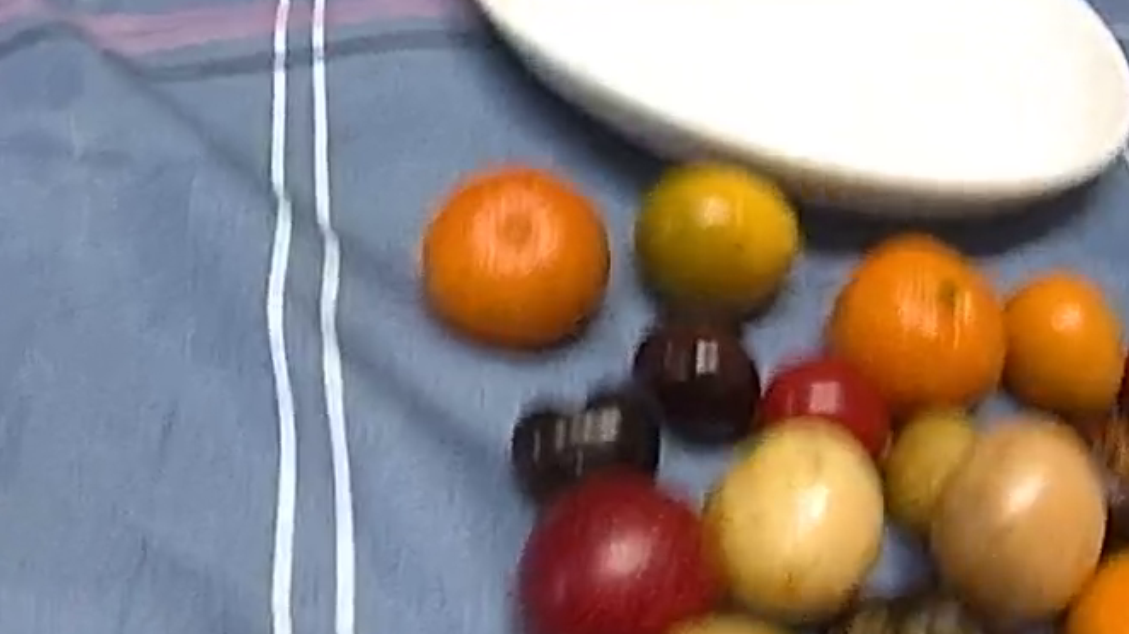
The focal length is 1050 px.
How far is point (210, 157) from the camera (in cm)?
28.7
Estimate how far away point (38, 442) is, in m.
0.232
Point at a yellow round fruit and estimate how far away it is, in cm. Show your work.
Position in the image: (715, 234)
Endpoints: (636, 224), (797, 252)
Apparent span = √((797 − 636)² + (252 − 224)²) = 163 px
Real span ≈ 4.2 cm
Distance = focal length × real span / apparent span = 1050 × 4.2 / 163 = 27.1 cm
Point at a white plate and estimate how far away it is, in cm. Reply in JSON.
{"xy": [810, 19], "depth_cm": 37.1}
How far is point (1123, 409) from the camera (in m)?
0.238
